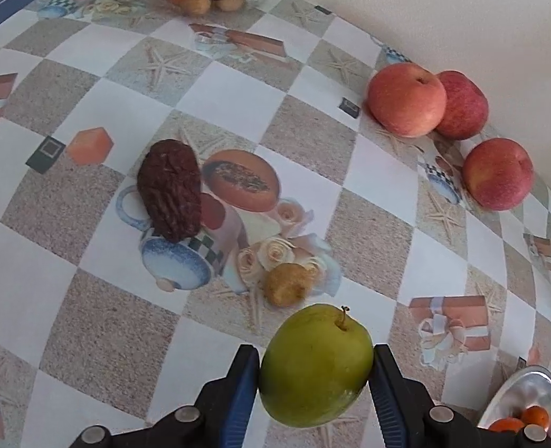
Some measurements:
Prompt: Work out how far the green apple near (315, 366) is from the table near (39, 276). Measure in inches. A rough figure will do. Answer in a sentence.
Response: distance from the green apple near (315, 366) to the table near (39, 276) is roughly 6 inches

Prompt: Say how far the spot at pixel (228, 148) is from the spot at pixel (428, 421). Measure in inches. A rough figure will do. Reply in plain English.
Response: Straight-line distance, the spot at pixel (228, 148) to the spot at pixel (428, 421): 8 inches.

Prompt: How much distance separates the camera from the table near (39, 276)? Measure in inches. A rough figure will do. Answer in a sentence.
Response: The table near (39, 276) appears at a camera distance of 6 inches.

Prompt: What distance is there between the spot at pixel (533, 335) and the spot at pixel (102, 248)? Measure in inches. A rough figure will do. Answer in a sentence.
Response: The spot at pixel (533, 335) and the spot at pixel (102, 248) sit about 16 inches from each other.

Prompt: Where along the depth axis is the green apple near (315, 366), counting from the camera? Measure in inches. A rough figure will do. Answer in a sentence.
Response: The green apple near (315, 366) is at a depth of 4 inches.

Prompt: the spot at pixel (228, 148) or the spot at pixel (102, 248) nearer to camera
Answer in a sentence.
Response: In this photo, of the spot at pixel (228, 148) and the spot at pixel (102, 248), the one closer to the camera is the spot at pixel (102, 248).

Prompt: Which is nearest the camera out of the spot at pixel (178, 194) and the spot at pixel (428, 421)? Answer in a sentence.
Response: Comparing how far the spot at pixel (178, 194) and the spot at pixel (428, 421) are from the camera, the nearer is the spot at pixel (428, 421).

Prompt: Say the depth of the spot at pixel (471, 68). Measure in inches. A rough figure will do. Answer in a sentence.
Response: From where the picture was taken, the spot at pixel (471, 68) is about 13 inches away.

